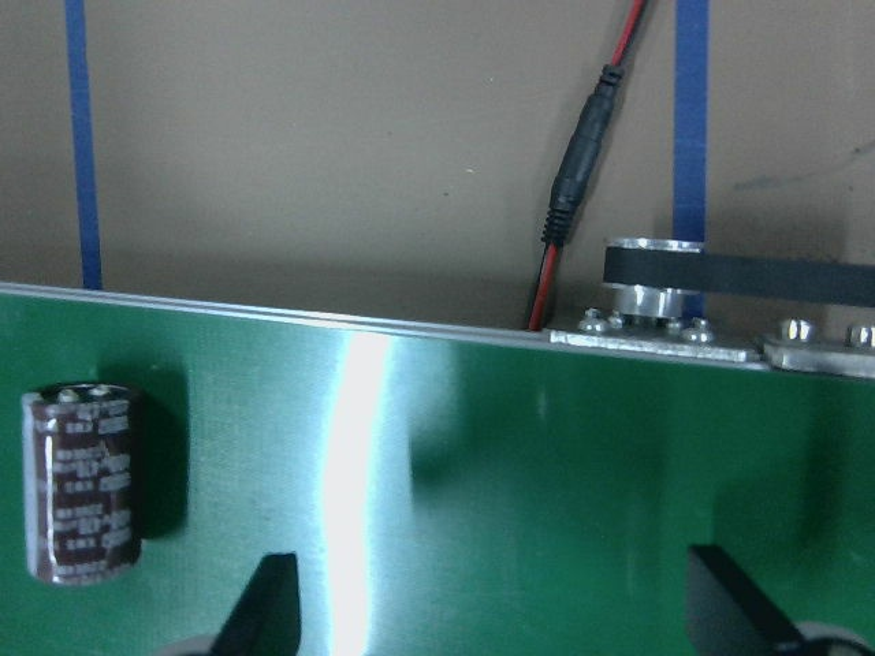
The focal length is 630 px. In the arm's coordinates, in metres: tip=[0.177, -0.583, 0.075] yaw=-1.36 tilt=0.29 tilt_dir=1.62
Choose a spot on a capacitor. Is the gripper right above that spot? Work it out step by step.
Capacitor: pixel (79, 436)
Spot straight below the gripper: (492, 553)
Offset right in the picture: about -0.111 m
Offset up in the picture: about 0.029 m
Picture right, in the arm's axes = (cos(yaw), sin(yaw)) = (cos(-1.36), sin(-1.36)) = (0.209, -0.978)
Picture up, in the arm's axes = (-sin(yaw), cos(yaw)) = (0.978, 0.209)
Move = offset right * picture right + offset up * picture up = -0.111 * (0.209, -0.978) + 0.029 * (0.978, 0.209) = (0.005, 0.115) m
Goal = tip + move = (0.177, -0.583) + (0.005, 0.115) = (0.182, -0.468) m
Distance to move = sqrt(0.005^2 + 0.115^2) = 0.115 m
Lined up (within 0.02 m)? 0.115 >= 0.02, so no
